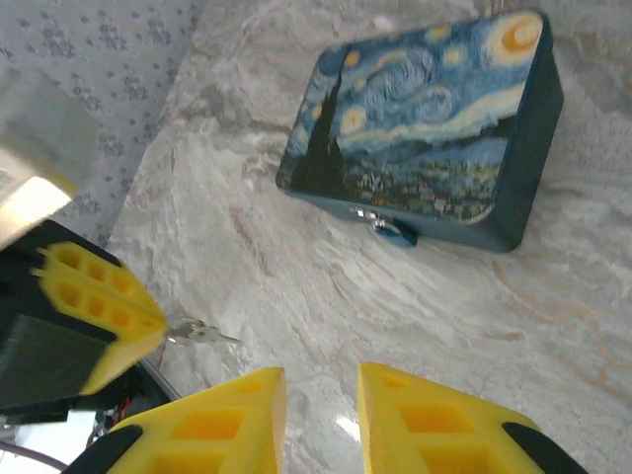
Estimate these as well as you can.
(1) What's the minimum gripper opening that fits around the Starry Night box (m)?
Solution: 0.185m
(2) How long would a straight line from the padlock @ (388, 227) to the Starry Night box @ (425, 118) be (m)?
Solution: 0.080m
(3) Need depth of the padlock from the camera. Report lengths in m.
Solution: 0.280m
